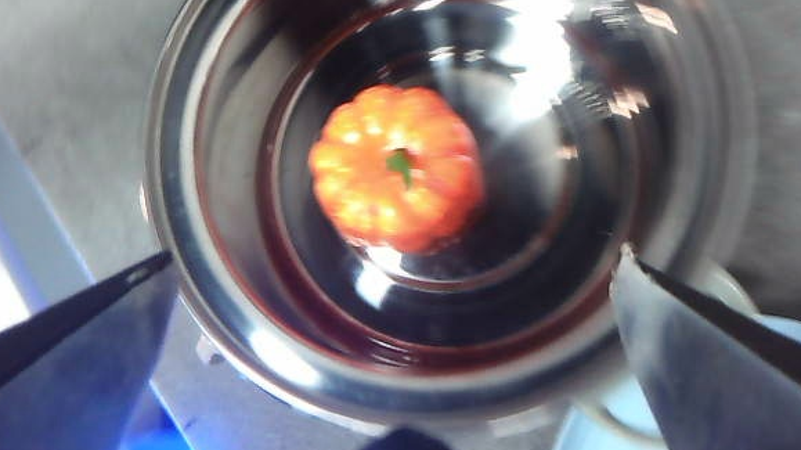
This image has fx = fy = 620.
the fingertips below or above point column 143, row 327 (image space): above
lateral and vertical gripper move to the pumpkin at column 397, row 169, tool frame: right: 0.1 cm, then down: 3.6 cm
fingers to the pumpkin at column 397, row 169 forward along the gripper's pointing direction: 13.8 cm
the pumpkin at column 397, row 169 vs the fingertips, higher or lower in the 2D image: higher
